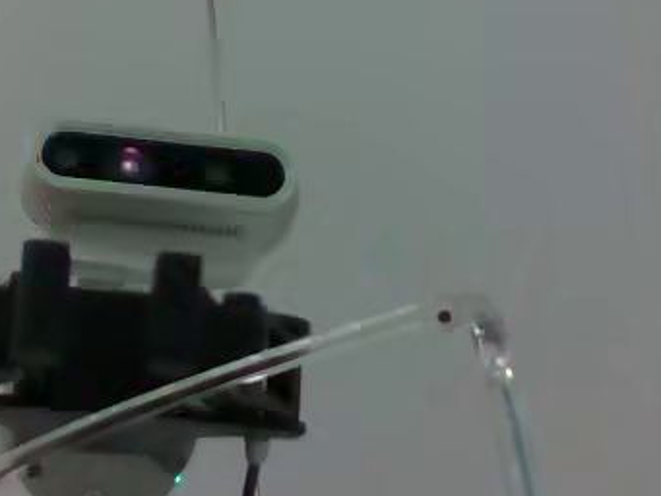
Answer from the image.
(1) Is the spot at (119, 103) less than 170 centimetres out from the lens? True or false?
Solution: True
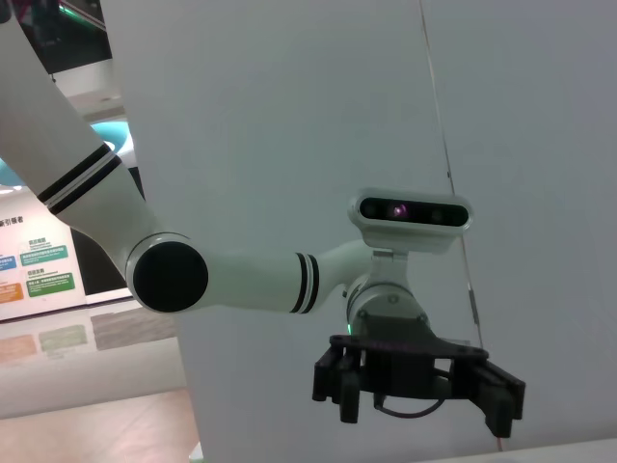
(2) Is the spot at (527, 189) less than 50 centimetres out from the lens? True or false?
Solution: False
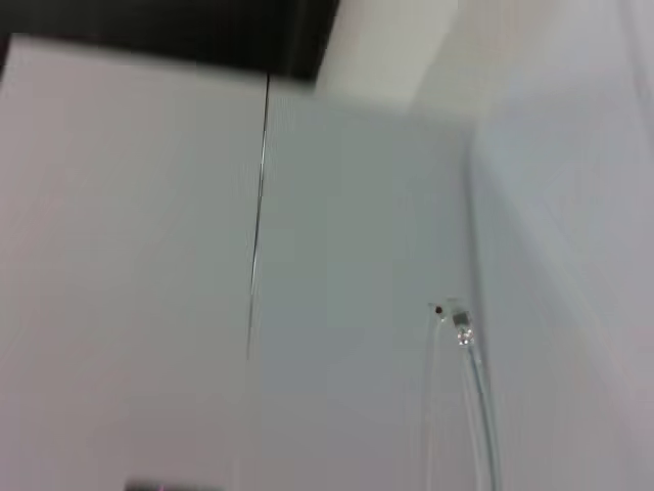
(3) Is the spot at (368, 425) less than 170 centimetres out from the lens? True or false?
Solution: True
